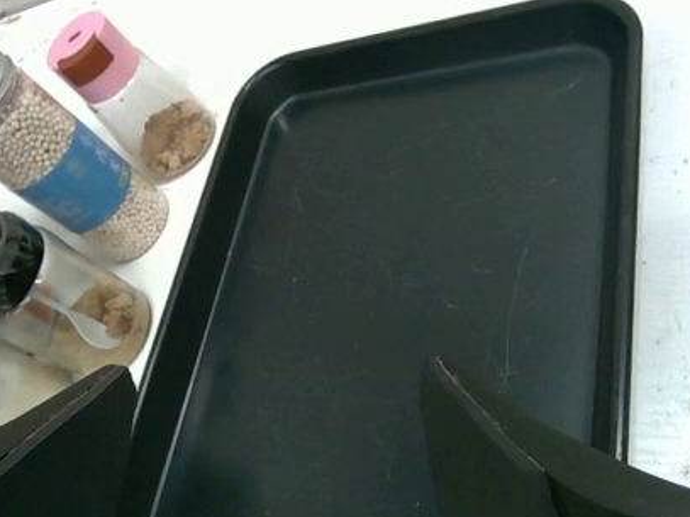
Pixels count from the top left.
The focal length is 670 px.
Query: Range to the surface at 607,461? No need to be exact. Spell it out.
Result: Nine centimetres
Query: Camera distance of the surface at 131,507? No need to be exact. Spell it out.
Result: Thirty-three centimetres
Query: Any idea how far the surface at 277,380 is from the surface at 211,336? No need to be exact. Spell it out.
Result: Six centimetres
